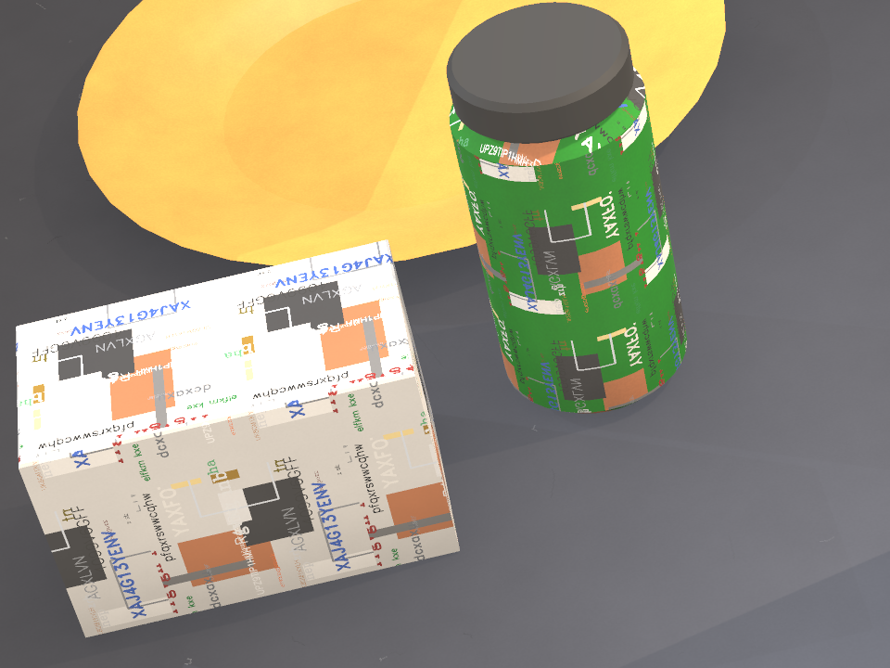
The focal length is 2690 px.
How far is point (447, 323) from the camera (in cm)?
93.1
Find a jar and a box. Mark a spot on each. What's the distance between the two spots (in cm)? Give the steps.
Jar: at (566, 206), depth ≈ 81.9 cm
Box: at (231, 440), depth ≈ 80.3 cm
Difference across the image ≈ 12.3 cm
Depth difference = 81.9 - 80.3 = 1.6 cm
Total distance = √(difference across the image² + depth difference²) = √(12.3² + 1.6²) = 12.4 cm
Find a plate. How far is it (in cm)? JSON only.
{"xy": [323, 117], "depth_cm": 103.1}
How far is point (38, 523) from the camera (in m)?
0.892
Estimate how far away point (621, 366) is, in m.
0.863
